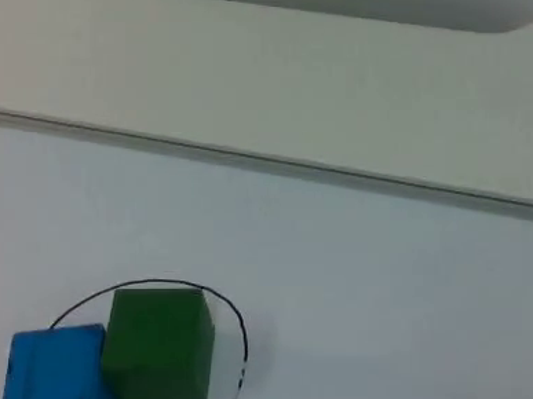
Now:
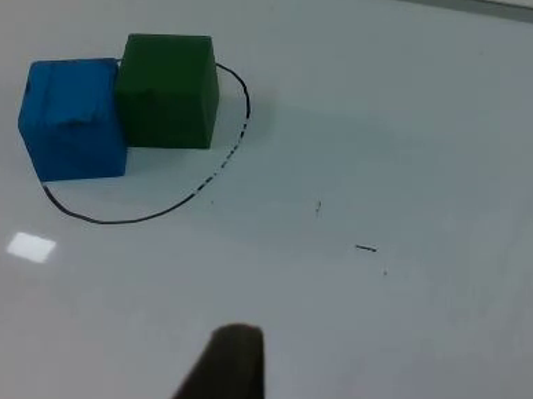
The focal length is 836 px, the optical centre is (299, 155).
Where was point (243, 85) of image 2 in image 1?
[239, 318]
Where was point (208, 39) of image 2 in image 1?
[200, 292]
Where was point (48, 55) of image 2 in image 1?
[34, 284]
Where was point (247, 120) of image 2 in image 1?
[245, 364]
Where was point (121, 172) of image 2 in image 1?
out of view
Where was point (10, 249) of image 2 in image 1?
out of view
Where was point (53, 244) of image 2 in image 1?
out of view
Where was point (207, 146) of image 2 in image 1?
out of view
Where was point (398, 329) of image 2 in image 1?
out of view
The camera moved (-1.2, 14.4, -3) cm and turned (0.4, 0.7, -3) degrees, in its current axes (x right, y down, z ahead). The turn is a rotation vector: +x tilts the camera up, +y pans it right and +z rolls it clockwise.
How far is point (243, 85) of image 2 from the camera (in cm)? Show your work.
In image 1: (239, 318)
Lens distortion: small
Corrected for the turn = (239, 318) rotated by (-0.4, -0.7, 3) degrees = (220, 321)
Parallax in y = 321 - 85 = 236 px
Pixels from centre = 321 - 155 = 166 px
Depth = (focal length · move down - pixels from centre · move ahead) / parallax = (836 · 14.4 - 166 · (-3)) / 236 = (12038.4 - (-498)) / 236 = 12536.4 / 236 = 53.1 cm
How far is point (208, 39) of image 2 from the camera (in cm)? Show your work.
In image 1: (200, 292)
Lens distortion: small
Corrected for the turn = (200, 292) rotated by (-0.4, -0.7, 3) degrees = (182, 293)
Parallax in y = 293 - 39 = 254 px
Pixels from centre = 293 - 155 = 138 px
Depth = (focal length · move down - pixels from centre · move ahead) / parallax = (836 · 14.4 - 138 · (-3)) / 254 = (12038.4 - (-414)) / 254 = 12452.4 / 254 = 49.0 cm
